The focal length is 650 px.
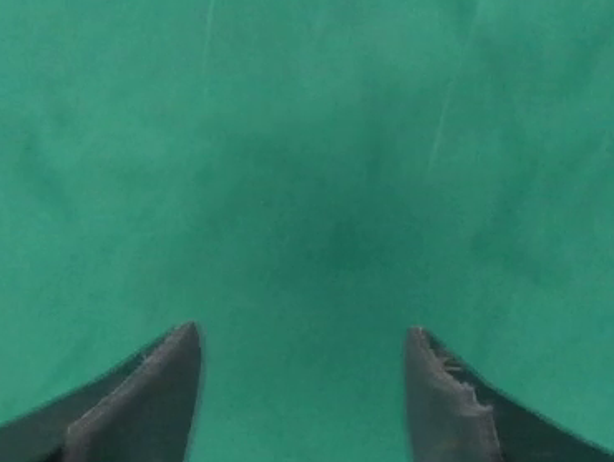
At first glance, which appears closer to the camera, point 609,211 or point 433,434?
point 433,434

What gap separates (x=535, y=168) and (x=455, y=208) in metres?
0.032

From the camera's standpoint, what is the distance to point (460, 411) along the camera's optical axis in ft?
0.299

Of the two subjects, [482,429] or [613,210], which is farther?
[613,210]

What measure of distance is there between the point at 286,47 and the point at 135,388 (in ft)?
0.544

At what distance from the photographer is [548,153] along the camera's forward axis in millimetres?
237

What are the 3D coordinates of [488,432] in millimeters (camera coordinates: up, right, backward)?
(-27, 24, -84)

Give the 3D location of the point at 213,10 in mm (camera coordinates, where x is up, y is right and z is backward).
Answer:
(79, -34, -240)

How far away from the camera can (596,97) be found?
0.233 m

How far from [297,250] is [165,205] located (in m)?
0.053

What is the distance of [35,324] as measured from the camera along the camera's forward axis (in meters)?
0.263

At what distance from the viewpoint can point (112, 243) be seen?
25.5cm

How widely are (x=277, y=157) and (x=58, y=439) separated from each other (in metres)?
0.174

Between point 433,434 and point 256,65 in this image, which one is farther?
point 256,65

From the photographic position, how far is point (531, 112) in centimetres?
23.6

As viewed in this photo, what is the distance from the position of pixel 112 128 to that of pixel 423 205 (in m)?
0.120

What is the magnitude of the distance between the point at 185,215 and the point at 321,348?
2.91 inches

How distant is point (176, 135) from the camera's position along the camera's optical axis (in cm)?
24.7

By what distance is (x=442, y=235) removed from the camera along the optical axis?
0.802 feet

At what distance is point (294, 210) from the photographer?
0.813ft

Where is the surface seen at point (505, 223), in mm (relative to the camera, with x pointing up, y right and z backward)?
(3, 74, -242)
